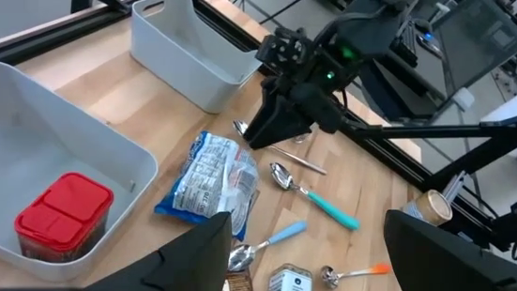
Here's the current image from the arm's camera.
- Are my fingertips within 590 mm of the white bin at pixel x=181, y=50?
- Yes.
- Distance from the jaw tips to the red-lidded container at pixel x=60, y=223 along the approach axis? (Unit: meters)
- 0.116 m.
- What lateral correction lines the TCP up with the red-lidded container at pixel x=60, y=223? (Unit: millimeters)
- Left by 189 mm.
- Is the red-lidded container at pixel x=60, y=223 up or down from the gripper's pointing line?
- Down.
